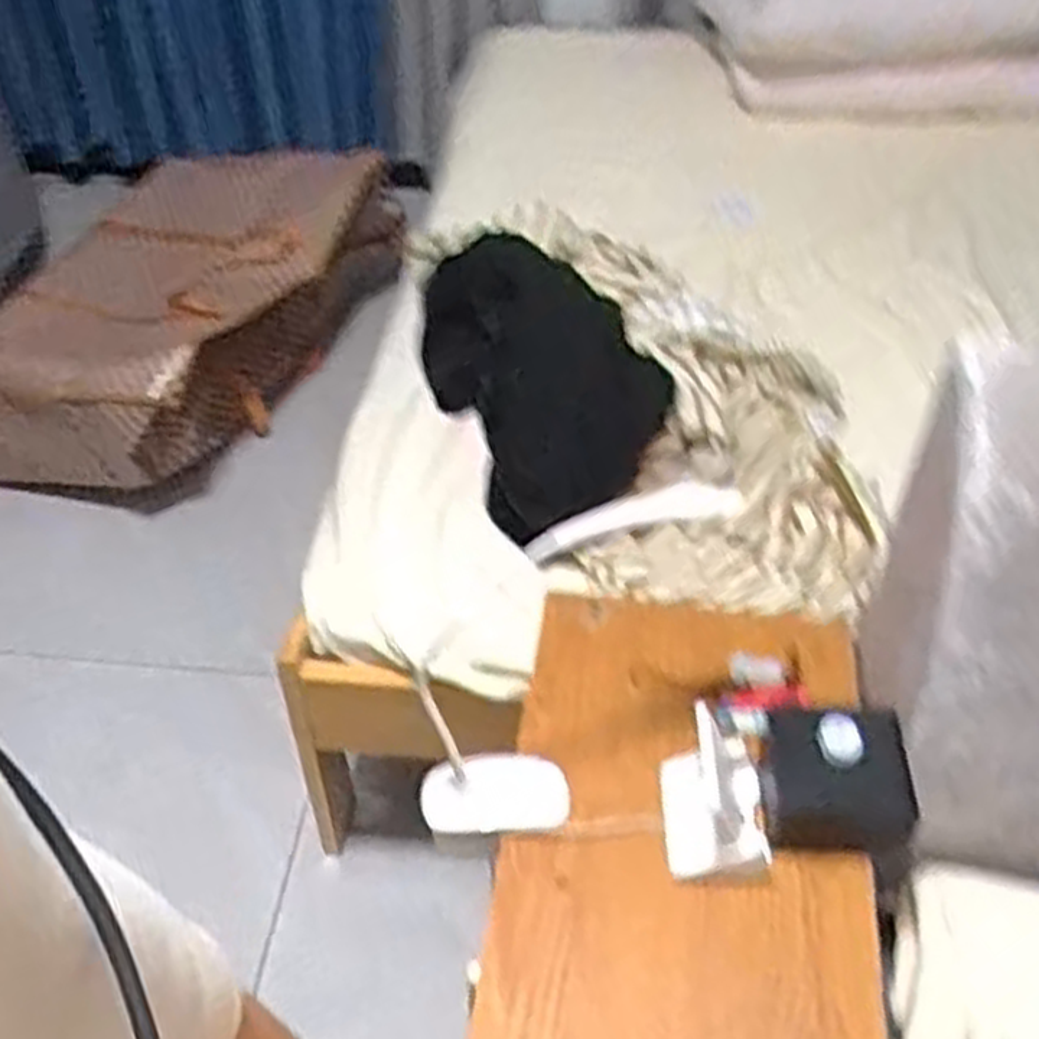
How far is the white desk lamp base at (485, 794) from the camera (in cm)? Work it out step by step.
Endpoints: (419, 798), (569, 790)
Actual span: about 12.6 cm
Apparent span = sqrt((569 - 419)^2 + (798 - 790)^2) = 150 px
Focal length: about 1110 px
Distance from the camera = focal length * actual span / apparent span = 1110 * 12.6 / 150 = 93.2 cm
